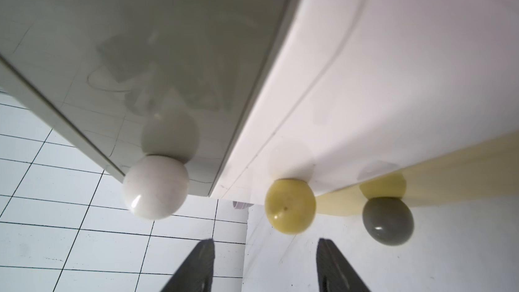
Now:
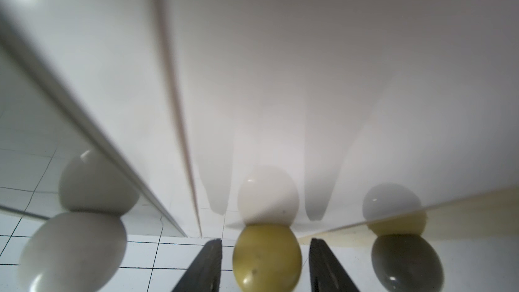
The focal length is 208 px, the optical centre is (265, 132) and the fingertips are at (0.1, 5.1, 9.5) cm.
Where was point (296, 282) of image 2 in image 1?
[312, 221]
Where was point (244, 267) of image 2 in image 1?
[277, 206]
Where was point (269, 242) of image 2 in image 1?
[296, 190]
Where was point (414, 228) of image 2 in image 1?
[396, 193]
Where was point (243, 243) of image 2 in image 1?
[276, 189]
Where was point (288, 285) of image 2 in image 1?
[307, 221]
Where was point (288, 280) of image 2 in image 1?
[307, 217]
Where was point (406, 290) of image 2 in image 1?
[386, 236]
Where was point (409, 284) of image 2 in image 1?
[389, 232]
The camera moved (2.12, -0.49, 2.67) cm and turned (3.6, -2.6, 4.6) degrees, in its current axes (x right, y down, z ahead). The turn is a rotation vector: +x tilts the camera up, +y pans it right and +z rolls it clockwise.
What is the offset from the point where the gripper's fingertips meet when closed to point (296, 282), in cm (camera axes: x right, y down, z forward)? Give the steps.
Same point in image 1: (312, 221)
Lens distortion: small
With the camera's turn undone = (312, 221) rotated by (-3.6, 2.6, -4.6) degrees = (331, 233)
Disparity in y = 233 - 282 = -49 px
Pixels from centre = 233 - 132 = 101 px
Depth = (focal length * move down - pixels from centre * move ahead) / disparity = (208 * (-0.49) - 101 * 2.67) / (-49) = (-101.92 - 269.67) / (-49) = -371.59 / (-49) = 7.6 cm
Right of the camera: about 1.1 cm
Down from the camera: about 5.1 cm
Offset = (right, down, depth) - fingertips = (1.1, 5.1, 7.6) - (0.1, 5.1, 9.5) = (1.0, 0.0, -1.9) cm
Would closing now pinch that exact spot? yes
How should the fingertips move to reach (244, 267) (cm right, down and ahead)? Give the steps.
Same point in image 1: (277, 206)
Lens distortion: small
With the camera's turn undone = (277, 206) rotated by (-3.6, 2.6, -4.6) degrees = (294, 220)
Disparity in x = 294 - 244 = 50 px
Pixels from centre = 294 - 265 = 29 px
Depth = (focal length * move right - pixels from centre * move ahead) / disparity = (208 * 2.12 - 29 * 2.67) / 50 = (440.96 - 77.43) / 50 = 363.53 / 50 = 7.3 cm
Right of the camera: about -0.7 cm
Down from the camera: about 4.4 cm
Offset = (right, down, depth) - fingertips = (-0.7, 4.4, 7.3) - (0.1, 5.1, 9.5) = (-0.8, -0.7, -2.2) cm
Would closing now pinch that exact spot? maybe
